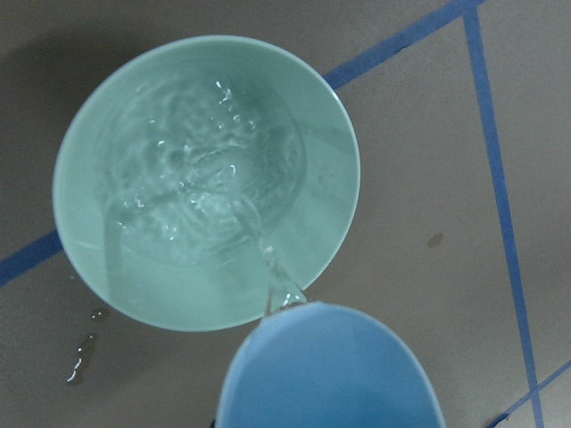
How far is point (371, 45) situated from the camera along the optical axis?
0.207 metres

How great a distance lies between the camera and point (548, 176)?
294 millimetres

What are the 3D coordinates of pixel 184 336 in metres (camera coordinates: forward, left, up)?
(0.228, 0.056, -0.069)

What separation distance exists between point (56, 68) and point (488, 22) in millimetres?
218

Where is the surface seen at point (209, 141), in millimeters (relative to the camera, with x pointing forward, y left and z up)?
(190, 35, 33)

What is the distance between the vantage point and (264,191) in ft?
0.681

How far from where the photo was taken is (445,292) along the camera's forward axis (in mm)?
299

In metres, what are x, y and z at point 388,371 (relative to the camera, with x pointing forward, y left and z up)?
(0.146, -0.036, -0.056)

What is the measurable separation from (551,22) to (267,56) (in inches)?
7.79

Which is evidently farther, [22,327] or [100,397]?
[100,397]

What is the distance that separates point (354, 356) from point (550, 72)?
0.754 feet

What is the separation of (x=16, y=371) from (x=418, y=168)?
24.0cm

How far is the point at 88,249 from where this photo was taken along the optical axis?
158mm

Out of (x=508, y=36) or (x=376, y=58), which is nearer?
(x=376, y=58)

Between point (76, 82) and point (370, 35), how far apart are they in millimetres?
137

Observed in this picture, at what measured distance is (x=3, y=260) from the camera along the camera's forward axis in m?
0.179

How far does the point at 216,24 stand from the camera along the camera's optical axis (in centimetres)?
17.7

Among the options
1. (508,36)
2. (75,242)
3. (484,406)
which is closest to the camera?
(75,242)

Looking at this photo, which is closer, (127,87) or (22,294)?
(127,87)

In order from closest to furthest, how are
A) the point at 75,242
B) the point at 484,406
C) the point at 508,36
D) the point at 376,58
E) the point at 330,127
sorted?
the point at 75,242, the point at 330,127, the point at 376,58, the point at 508,36, the point at 484,406

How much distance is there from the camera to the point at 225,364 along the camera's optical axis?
9.72 inches

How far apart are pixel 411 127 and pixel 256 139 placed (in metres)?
0.095

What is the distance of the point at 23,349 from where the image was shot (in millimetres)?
197
